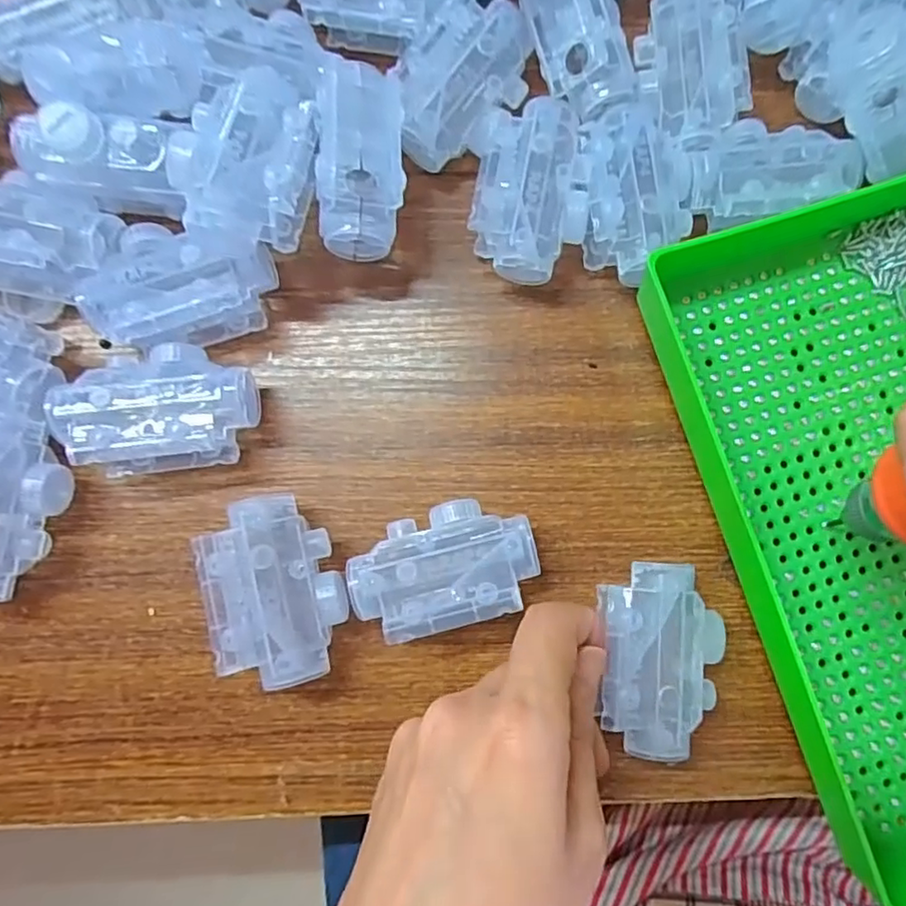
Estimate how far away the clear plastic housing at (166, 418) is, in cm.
24.1
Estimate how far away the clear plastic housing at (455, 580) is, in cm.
23.9
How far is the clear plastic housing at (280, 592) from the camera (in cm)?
23.4
